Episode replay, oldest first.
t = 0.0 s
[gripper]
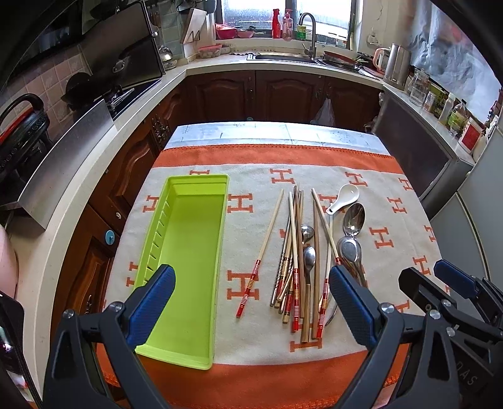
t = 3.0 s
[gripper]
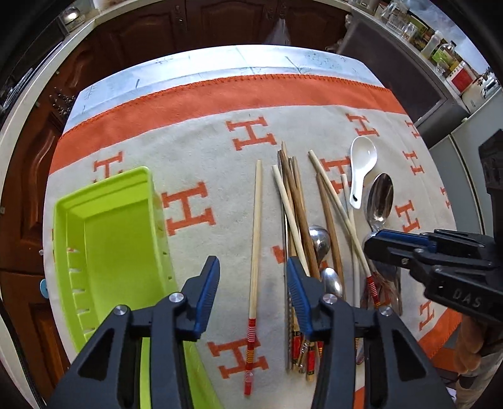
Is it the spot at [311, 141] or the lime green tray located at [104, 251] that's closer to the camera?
The lime green tray located at [104, 251], by the look of it.
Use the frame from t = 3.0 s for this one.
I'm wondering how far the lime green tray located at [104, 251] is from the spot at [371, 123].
It's about 39.8 cm.
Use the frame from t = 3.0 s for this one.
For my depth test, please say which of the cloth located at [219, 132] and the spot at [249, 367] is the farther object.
The cloth located at [219, 132] is further away.
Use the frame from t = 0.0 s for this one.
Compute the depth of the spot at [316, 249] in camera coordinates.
Roughly 29.7 cm.
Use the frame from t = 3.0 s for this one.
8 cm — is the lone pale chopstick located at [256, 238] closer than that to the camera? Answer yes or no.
No.
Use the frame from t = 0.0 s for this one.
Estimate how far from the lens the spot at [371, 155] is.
I'd estimate 44.9 cm.
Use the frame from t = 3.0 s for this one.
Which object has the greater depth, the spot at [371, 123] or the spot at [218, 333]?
The spot at [371, 123] is the farther one.
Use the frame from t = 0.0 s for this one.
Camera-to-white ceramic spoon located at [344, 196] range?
35.3 cm.
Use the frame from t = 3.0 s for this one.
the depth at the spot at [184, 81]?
Looks like 22.8 cm.
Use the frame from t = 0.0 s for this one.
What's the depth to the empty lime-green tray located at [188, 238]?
31.2 cm, roughly.
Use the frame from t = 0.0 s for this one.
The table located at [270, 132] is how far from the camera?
About 50.6 cm.
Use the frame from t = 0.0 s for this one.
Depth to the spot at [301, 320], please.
I'd estimate 23.6 cm.
